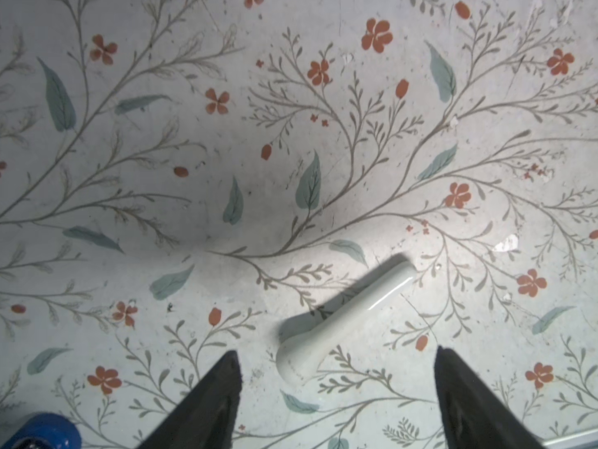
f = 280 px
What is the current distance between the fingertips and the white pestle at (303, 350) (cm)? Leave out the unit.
8.0
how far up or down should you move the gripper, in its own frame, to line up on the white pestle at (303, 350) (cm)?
down: 5.8
